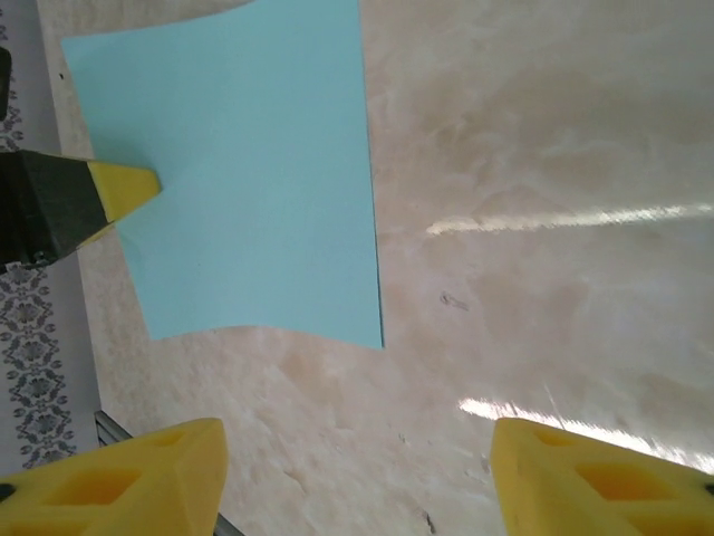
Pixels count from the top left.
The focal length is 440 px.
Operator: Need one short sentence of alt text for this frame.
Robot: A robot gripper's view of a sheet of coloured paper on a shiny, marble-look surface.
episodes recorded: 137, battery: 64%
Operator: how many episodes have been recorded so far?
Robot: 137 episodes
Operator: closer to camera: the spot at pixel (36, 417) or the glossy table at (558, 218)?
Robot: the glossy table at (558, 218)
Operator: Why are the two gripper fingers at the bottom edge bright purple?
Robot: They aren't purple; the two fingers at the bottom edge are yellow.
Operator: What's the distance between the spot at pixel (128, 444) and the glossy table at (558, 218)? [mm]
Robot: 140 mm
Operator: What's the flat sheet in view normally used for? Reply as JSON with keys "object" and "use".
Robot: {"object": "sheet of paper", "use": "writing, drawing or crafts"}
